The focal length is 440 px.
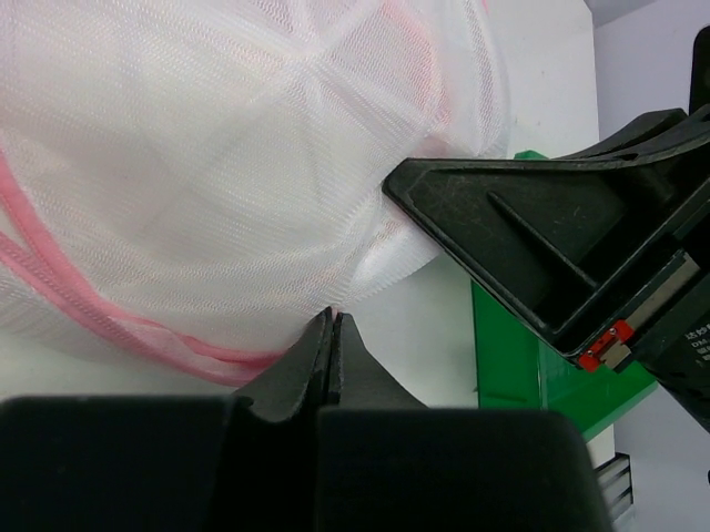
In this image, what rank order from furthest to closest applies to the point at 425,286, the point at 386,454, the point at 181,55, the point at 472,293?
1. the point at 472,293
2. the point at 425,286
3. the point at 181,55
4. the point at 386,454

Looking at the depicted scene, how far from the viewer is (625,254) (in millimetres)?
143

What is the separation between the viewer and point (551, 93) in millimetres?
550

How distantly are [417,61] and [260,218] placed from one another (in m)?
0.071

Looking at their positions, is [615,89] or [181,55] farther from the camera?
[615,89]

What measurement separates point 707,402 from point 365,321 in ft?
0.581

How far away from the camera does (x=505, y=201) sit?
0.486 feet

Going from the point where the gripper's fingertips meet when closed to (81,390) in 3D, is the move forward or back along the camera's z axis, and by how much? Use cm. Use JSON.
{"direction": "forward", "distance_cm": 2.4}

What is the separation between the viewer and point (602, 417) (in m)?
0.416

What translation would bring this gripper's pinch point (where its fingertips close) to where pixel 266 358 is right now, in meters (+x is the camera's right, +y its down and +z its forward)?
(-0.023, 0.013, -0.003)

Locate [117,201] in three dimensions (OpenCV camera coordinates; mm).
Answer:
(-66, -19, 120)

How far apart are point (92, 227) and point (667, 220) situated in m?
0.175

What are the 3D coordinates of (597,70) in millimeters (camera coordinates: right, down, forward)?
(417, -339, 733)

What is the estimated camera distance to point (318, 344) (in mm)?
111

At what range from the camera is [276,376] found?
0.090m

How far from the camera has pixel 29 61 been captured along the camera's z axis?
107 mm

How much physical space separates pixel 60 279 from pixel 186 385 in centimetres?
9.7

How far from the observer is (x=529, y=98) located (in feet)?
1.644

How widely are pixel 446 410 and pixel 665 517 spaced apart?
2.618 feet

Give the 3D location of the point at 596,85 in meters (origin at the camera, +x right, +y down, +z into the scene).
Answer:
(0.389, -0.293, 0.687)

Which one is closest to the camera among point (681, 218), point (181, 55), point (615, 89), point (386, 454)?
point (386, 454)

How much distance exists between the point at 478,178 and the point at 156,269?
0.350 feet

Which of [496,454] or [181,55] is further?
[181,55]

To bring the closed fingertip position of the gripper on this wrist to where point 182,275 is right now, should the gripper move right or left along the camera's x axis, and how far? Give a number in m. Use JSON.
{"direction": "left", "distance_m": 0.045}

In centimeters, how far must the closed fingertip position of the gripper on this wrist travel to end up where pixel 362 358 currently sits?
4.9

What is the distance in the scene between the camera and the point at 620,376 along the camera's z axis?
583 mm

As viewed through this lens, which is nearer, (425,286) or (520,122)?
(425,286)
